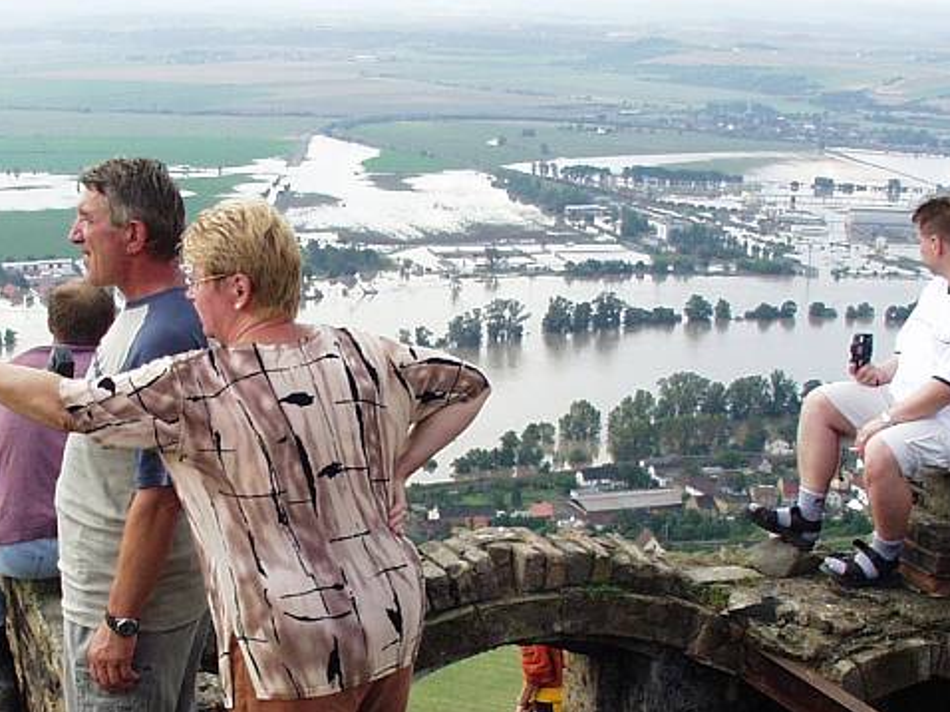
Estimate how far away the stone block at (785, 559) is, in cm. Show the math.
Edges: (752, 548), (812, 568)
Actual span ≈ 29.3 cm
Apparent span = √((812 − 752)² + (568 − 548)²) = 63 px
Focal length ≈ 1310 px
Distance = focal length × actual span / apparent span = 1310 × 29.3 / 63 = 609.3 cm
